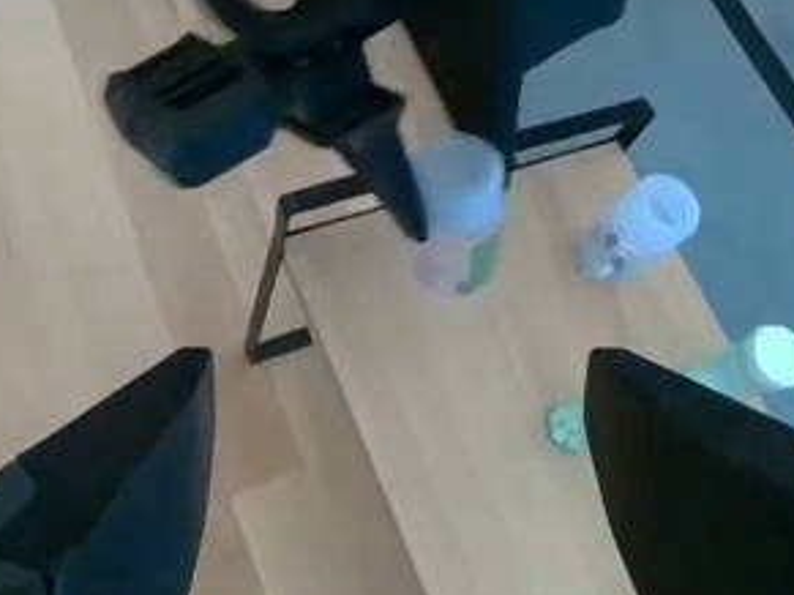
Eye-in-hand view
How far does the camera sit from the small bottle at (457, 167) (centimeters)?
30.0 cm
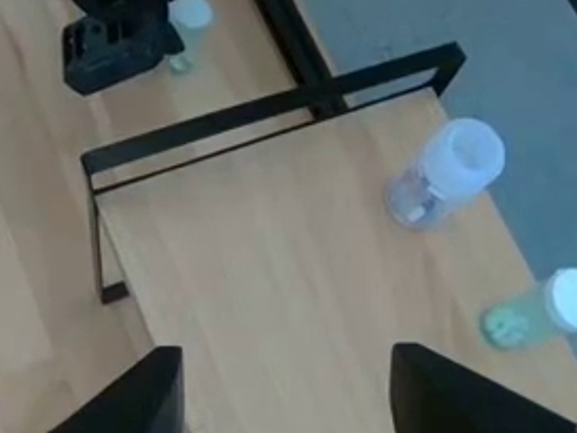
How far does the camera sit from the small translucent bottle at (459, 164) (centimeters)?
29.9 cm
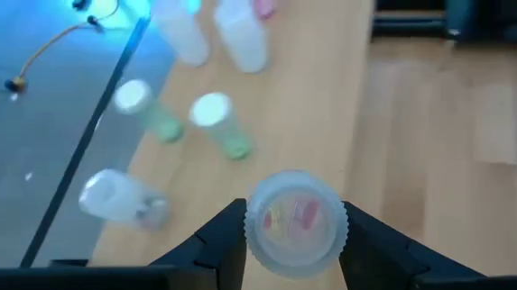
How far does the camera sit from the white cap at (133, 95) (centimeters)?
22.1 cm
